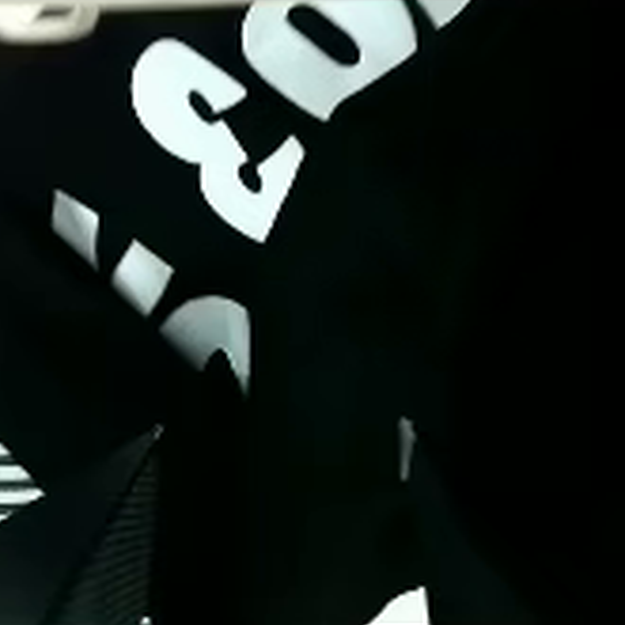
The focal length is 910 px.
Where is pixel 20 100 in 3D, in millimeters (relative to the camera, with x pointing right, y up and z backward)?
(-95, 69, -291)

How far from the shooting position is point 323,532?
0.291m

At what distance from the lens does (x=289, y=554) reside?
290 mm

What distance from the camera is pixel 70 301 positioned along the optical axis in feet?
0.899

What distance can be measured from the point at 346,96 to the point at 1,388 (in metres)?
0.145

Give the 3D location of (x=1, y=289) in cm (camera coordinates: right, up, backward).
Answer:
(-9.5, 0.7, -27.2)

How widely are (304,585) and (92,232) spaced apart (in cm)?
13.1

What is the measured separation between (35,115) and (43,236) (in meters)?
0.041

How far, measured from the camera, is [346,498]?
0.291 metres

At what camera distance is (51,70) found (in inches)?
11.50

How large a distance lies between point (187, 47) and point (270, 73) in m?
0.029

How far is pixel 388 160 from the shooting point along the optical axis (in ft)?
0.987

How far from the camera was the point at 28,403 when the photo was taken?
0.268 m

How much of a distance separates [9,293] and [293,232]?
93 millimetres

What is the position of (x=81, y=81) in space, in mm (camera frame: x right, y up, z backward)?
(-75, 75, -291)

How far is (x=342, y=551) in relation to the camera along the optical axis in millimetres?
292

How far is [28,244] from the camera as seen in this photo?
27.9 centimetres

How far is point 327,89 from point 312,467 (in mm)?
125
